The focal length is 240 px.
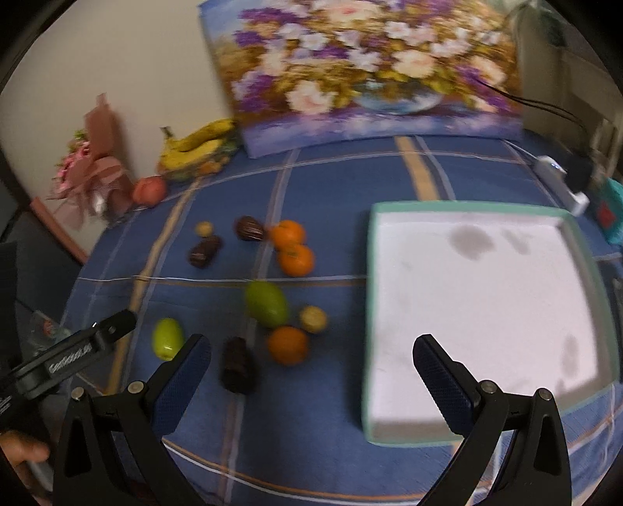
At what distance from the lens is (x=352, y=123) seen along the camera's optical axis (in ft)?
1.21

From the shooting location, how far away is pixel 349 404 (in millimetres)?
171

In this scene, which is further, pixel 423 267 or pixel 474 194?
pixel 474 194

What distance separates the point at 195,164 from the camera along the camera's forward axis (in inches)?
17.22

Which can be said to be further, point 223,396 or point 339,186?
point 339,186

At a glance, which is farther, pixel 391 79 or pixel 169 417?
pixel 391 79

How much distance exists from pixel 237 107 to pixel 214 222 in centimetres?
23.9

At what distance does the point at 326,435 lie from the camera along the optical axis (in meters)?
0.16

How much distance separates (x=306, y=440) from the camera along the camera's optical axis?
160 mm

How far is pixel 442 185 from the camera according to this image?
269mm

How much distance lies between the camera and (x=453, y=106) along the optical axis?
11.77 inches

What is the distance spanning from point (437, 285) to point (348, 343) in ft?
0.33

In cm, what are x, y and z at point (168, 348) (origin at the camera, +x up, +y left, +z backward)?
(-8.8, 15.3, -21.5)

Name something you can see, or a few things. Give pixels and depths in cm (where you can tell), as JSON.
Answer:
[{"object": "light green mango", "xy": [168, 338], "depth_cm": 21.9}, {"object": "flower painting", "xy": [370, 66], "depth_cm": 28.6}, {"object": "darker green mango", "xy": [267, 304], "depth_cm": 21.2}, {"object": "power strip", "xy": [561, 187]}]

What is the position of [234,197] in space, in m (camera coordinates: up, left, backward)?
(0.117, 0.127, -0.373)

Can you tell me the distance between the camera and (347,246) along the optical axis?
0.853 feet

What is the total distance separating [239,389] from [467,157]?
0.44 meters

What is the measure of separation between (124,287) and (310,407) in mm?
382
